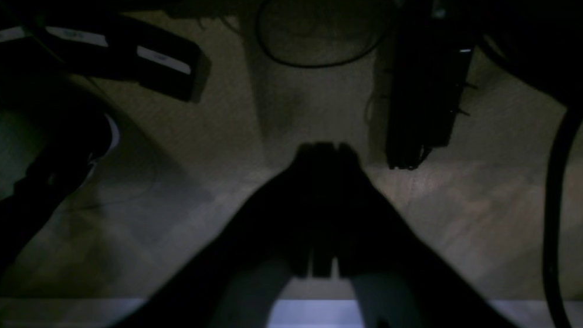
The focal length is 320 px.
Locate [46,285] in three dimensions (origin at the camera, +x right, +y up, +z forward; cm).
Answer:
(-93.2, -46.6, 126.1)

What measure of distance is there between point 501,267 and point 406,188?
525 millimetres

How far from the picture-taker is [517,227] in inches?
34.88

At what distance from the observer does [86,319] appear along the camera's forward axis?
1134 millimetres

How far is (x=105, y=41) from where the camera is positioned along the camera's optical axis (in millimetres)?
604

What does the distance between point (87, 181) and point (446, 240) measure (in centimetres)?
105.0

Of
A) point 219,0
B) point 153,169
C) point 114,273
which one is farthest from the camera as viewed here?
point 114,273

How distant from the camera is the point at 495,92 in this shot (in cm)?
65.1

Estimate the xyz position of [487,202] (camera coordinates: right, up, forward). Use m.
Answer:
(0.547, -0.107, 0.840)

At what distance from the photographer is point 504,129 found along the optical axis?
0.701 metres

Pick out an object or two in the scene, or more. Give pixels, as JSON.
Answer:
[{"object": "looped cable", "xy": [312, 34]}]

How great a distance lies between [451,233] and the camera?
0.923 metres

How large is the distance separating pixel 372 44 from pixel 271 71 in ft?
0.675

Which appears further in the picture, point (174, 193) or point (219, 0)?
point (174, 193)

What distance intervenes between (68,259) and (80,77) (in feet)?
2.461

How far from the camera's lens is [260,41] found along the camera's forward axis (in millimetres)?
630

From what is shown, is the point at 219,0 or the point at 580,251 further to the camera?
the point at 580,251

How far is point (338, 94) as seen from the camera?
0.678 metres
